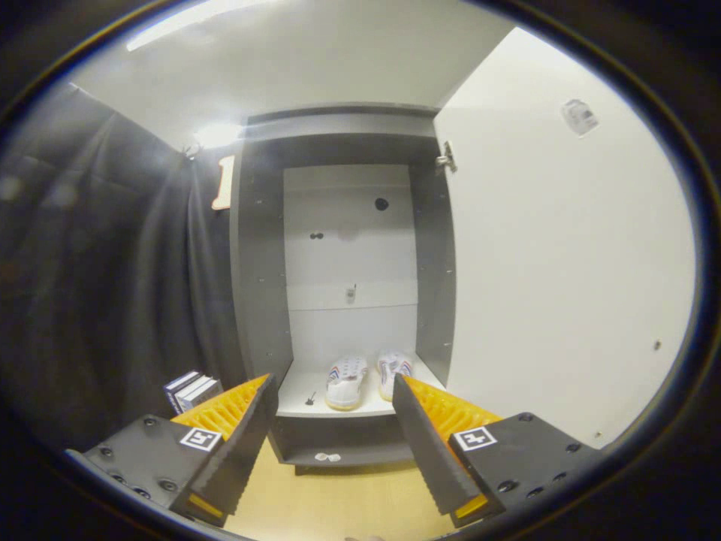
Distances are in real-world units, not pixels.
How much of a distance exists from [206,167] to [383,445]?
139.4 cm

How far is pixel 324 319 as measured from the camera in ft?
2.119

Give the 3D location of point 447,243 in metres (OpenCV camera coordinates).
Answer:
(0.163, -0.058, 0.438)

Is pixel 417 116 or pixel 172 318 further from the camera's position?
pixel 172 318

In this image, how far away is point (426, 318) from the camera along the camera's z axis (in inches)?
22.69

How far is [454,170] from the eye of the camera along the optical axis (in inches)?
14.33

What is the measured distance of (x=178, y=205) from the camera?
806 millimetres

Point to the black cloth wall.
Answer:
(104, 285)

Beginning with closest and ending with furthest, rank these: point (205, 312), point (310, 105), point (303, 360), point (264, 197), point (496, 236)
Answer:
1. point (496, 236)
2. point (310, 105)
3. point (264, 197)
4. point (303, 360)
5. point (205, 312)

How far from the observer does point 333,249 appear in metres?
0.651

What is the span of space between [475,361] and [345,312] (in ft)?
1.292

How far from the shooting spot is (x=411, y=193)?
650 millimetres

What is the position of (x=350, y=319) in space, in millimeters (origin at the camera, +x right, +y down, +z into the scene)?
(-26, 152, 651)

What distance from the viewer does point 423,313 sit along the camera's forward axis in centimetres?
59.8

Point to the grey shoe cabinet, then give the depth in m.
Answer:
[259,300], 0.420 m

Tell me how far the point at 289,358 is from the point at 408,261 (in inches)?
17.08

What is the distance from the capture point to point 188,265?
864 mm

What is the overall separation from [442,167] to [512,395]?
43.5 cm

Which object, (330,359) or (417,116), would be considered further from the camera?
(330,359)
